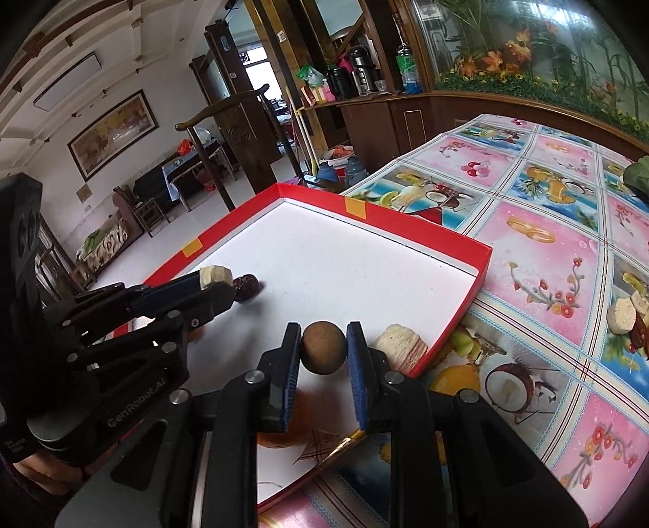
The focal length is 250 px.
Of pixel (136, 193) and pixel (498, 225), the one sitting further away is pixel (136, 193).
The actual distance between pixel (169, 343) and pixel (509, 422) is close to 17.3 centimetres.
Judging by eye, pixel (169, 343) is 9.0 centimetres from the camera.
The depth at pixel (276, 102) is 343.8 centimetres.
The estimated depth of pixel (177, 87) from the camera is 322.6 centimetres.
